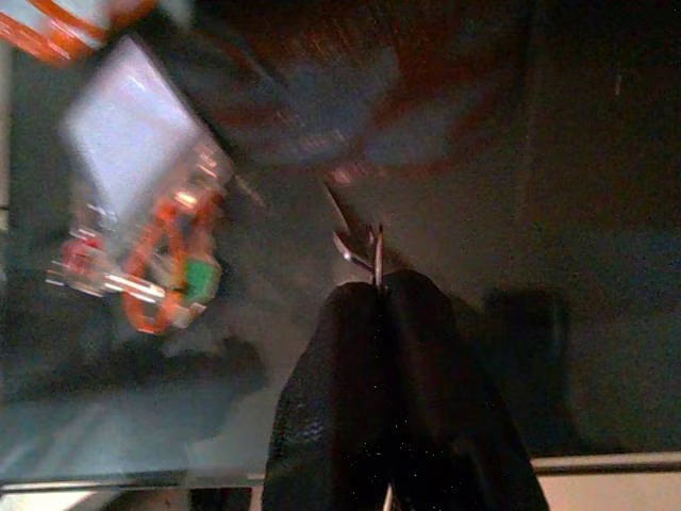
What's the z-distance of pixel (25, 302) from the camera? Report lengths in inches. The range from the camera to pixel (25, 302) is 7.7in.
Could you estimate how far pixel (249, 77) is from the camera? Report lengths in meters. Along the camera's viewing axis, pixel (249, 77) is 0.161m out.
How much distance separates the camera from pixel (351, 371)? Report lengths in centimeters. Along the camera's viewing axis, pixel (351, 371) is 6.5cm out.
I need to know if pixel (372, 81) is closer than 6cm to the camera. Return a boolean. False
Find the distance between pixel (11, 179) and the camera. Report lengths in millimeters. Pixel (11, 179) appears at a camera distance of 208mm.
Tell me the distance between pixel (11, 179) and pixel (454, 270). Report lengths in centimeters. Measured point to point, pixel (11, 179) and pixel (454, 270) are 21.5cm apart.
